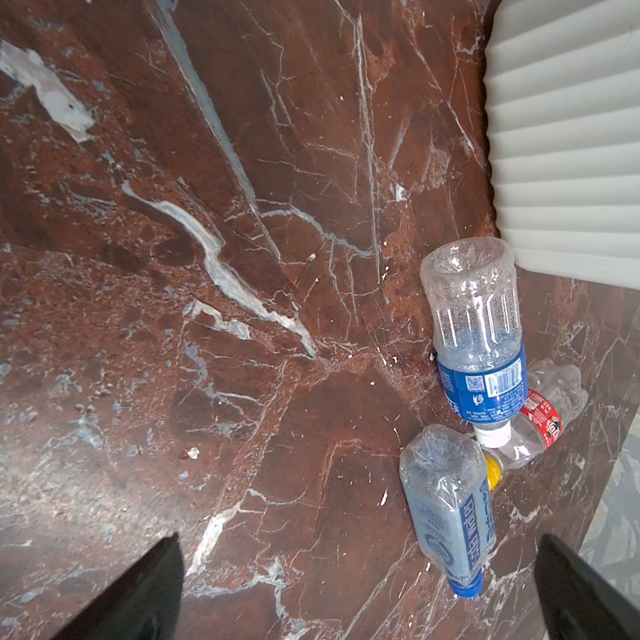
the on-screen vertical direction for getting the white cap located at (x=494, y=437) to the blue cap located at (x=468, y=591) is down
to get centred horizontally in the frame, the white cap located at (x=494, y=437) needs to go left.
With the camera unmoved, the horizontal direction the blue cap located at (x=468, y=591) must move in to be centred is left.
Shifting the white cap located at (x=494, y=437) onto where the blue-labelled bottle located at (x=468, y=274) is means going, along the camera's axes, 44 mm to the left, 115 mm up and 77 mm back.
